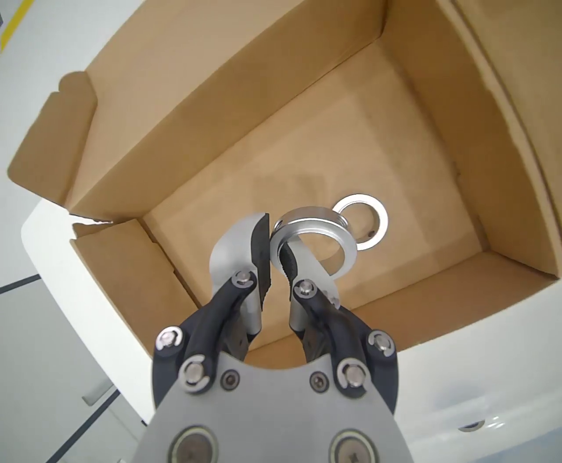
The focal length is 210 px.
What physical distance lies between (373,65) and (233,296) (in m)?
0.204

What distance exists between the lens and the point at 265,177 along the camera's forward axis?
200mm

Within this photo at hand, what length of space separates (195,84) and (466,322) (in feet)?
0.795

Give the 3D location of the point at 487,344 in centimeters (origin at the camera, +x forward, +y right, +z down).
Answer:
(19.2, 21.5, 11.1)

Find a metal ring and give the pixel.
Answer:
(307, 221)

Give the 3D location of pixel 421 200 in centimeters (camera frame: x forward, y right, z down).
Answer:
(17.6, 12.7, -3.0)

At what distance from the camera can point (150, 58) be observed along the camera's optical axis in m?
0.211

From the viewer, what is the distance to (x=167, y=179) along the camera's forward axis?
203 mm

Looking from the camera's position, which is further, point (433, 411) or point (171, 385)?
point (433, 411)

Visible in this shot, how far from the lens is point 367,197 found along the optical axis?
17.4 centimetres

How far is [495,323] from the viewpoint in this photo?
18.6 cm

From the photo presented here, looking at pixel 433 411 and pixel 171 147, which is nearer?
pixel 171 147

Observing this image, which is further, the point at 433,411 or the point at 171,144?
the point at 433,411

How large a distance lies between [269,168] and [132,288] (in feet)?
0.587

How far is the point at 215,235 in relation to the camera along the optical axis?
225mm

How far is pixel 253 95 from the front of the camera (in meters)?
0.159

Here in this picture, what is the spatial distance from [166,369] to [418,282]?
212 mm

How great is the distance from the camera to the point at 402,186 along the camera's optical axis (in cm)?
17.7
